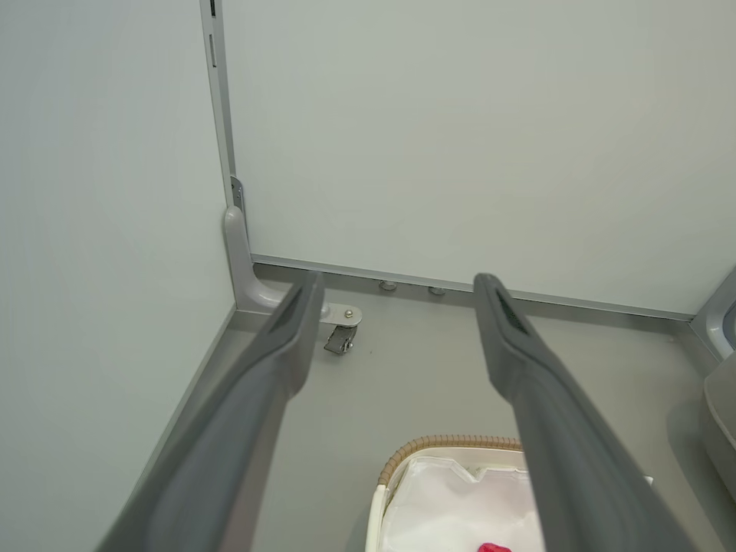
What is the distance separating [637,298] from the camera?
2.396ft

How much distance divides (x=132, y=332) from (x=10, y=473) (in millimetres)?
142

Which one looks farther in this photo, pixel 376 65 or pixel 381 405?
pixel 381 405

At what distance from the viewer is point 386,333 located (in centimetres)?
72.7

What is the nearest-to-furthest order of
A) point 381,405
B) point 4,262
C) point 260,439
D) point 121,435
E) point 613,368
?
point 260,439 < point 4,262 < point 121,435 < point 381,405 < point 613,368

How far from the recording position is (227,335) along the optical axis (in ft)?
2.262

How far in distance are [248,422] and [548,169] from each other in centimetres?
63.4

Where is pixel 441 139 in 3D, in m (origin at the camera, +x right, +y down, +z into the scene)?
(0.114, -0.213, 0.566)

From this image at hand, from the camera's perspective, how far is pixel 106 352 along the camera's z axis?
0.334 meters

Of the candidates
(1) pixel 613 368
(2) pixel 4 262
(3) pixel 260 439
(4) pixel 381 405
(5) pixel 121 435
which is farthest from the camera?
(1) pixel 613 368

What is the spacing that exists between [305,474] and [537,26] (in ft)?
2.222

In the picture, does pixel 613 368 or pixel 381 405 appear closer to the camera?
pixel 381 405

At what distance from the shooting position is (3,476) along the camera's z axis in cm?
24.5

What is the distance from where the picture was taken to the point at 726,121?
50.8 cm

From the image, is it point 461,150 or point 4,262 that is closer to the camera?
point 4,262

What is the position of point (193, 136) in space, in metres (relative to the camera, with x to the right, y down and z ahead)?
(-0.193, -0.156, 0.414)

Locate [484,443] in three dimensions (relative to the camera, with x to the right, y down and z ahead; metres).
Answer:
(0.132, 0.189, 0.418)

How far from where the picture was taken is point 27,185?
23.1cm

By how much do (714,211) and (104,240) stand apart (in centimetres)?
87.4

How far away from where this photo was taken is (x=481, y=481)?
43.3cm

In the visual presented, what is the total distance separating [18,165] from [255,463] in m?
0.264

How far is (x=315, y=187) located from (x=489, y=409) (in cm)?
47.5

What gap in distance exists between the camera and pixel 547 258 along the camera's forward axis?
27.13 inches
